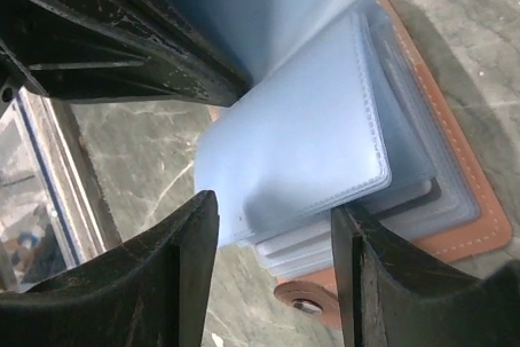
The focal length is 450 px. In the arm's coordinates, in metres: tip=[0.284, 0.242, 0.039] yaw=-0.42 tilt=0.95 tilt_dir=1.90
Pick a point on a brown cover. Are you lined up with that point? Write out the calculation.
Brown cover: pixel (487, 234)
Spot straight below the gripper: (282, 196)
Gap right in the picture ~ 0.057 m
Gap up in the picture ~ -0.004 m
Picture right, in the arm's axes = (cos(yaw), sin(yaw)) = (cos(-0.42), sin(-0.42)) = (0.913, -0.408)
Picture up, in the arm's axes = (-sin(yaw), cos(yaw)) = (0.408, 0.913)
Move = gap right * picture right + gap up * picture up = 0.057 * (0.913, -0.408) + (-0.004) * (0.408, 0.913) = (0.050, -0.027) m
Target = tip + move = (0.284, 0.242) + (0.050, -0.027) = (0.334, 0.215) m
Length of the move = sqrt(0.050**2 + (-0.027)**2) = 0.057 m
Lined up (within 0.02 m)? 0.057 >= 0.02, so no
